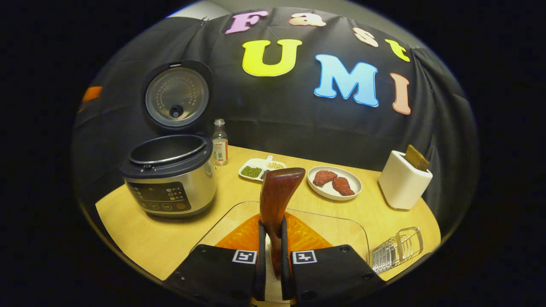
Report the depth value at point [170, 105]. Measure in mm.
260 mm.
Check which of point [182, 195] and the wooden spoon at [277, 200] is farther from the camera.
Point [182, 195].
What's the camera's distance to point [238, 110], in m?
0.672 m.
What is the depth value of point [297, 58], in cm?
51.5 cm.
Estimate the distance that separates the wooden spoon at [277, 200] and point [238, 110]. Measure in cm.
68.3 cm.
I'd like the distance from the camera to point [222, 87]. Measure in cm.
62.7 cm.
